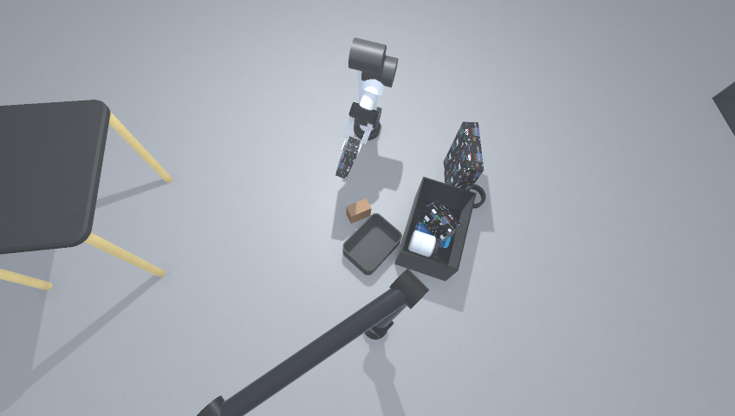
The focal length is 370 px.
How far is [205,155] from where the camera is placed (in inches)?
60.40

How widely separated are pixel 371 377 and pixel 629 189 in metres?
1.322

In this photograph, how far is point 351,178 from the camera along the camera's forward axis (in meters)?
1.530

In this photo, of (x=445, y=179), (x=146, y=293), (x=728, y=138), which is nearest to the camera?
(x=146, y=293)

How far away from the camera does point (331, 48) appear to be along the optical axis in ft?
5.897

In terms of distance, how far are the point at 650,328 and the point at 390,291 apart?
1.121m

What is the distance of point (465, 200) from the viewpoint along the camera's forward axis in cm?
140.7

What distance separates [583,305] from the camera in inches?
54.25

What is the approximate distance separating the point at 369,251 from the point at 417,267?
191 mm

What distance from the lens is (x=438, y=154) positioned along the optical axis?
1597 millimetres

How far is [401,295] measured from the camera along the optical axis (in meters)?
0.861

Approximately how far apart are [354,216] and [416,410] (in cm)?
68.8

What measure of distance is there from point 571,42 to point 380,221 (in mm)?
1420

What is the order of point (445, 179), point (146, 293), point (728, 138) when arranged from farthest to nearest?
point (728, 138) > point (445, 179) > point (146, 293)

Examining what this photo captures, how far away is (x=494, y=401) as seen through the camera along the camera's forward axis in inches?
48.69

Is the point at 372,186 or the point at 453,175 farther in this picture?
the point at 372,186

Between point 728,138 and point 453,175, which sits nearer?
point 453,175

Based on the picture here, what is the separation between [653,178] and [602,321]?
712 millimetres

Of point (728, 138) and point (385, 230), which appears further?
point (728, 138)

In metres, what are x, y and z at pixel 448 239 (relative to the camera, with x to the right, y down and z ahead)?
(0.301, 0.117, 1.379)

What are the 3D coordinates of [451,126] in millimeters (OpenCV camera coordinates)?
(373, -361, 1656)

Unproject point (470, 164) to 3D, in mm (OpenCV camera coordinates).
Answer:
(347, -148, 1255)

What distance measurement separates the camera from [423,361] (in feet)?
4.175
